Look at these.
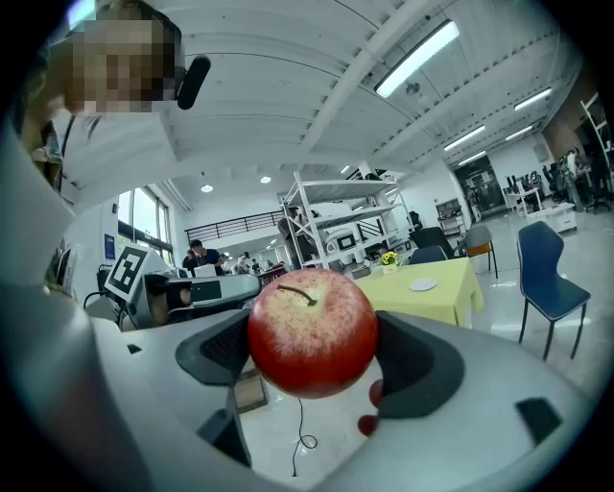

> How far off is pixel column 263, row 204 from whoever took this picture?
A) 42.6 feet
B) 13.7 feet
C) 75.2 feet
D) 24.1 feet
D) 24.1 feet
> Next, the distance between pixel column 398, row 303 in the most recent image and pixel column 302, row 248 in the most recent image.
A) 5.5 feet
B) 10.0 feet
A) 5.5 feet
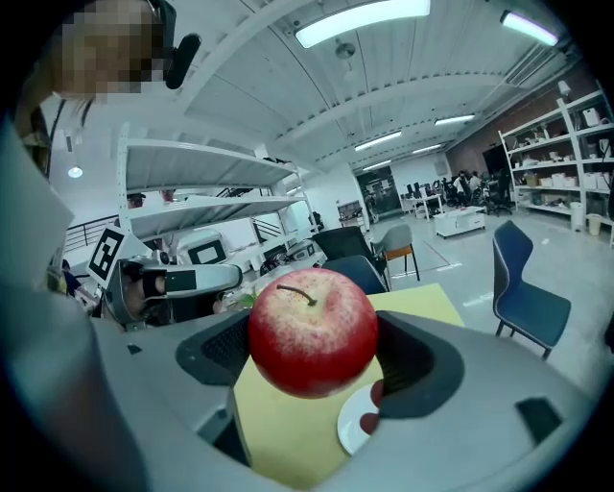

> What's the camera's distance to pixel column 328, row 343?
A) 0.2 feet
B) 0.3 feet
A) 0.2 feet
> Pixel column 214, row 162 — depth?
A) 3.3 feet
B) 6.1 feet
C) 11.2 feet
A) 3.3 feet
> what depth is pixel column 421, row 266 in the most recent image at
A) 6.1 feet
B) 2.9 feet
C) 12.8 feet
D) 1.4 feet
A) 6.1 feet
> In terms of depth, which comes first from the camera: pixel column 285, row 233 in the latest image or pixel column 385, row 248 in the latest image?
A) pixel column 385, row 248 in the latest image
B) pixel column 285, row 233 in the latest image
A) pixel column 385, row 248 in the latest image
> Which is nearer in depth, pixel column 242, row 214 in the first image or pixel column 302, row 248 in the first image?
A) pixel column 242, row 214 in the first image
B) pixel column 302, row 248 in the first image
B) pixel column 302, row 248 in the first image
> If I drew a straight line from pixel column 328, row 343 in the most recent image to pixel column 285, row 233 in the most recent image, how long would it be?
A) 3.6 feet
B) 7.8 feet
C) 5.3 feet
B) 7.8 feet
